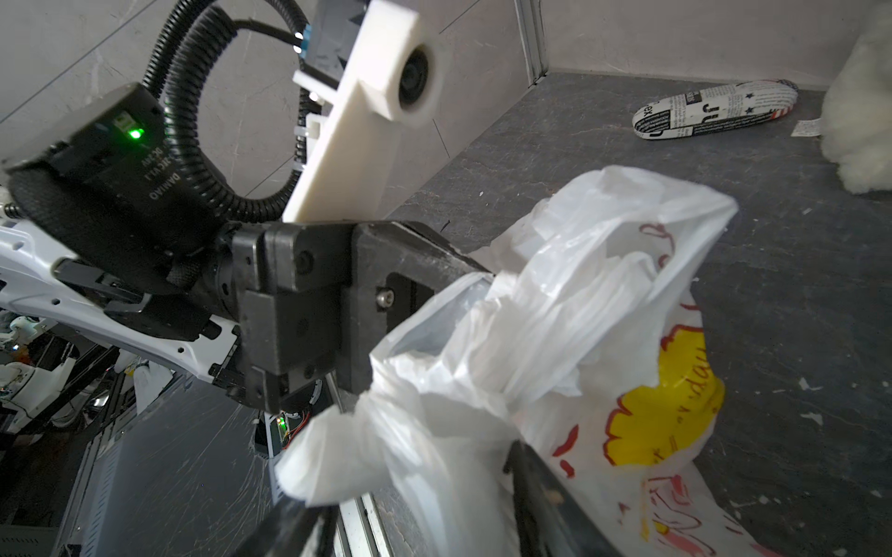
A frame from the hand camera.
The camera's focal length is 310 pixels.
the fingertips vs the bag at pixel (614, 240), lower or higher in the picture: lower
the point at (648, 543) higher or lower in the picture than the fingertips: lower
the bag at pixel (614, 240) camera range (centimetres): 8.7
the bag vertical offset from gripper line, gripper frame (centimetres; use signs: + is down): -5.8
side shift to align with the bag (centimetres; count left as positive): -5.1
